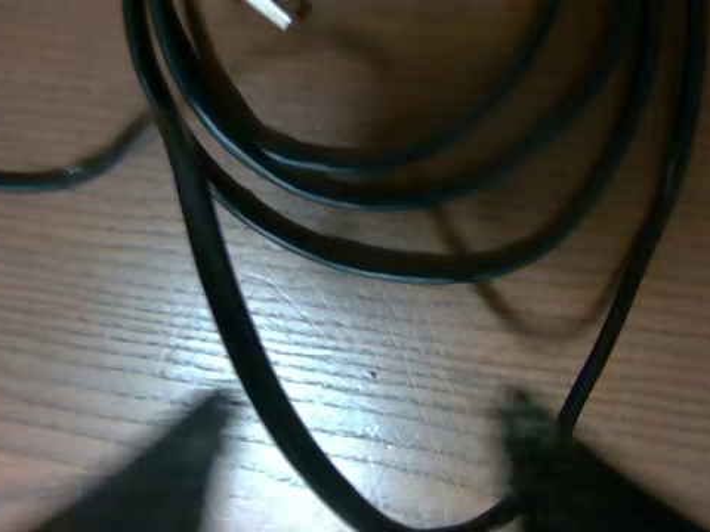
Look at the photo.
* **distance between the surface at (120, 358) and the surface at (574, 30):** 6.4 inches
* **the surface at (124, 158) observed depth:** 5.4 inches
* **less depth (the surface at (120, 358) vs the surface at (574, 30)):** the surface at (574, 30)
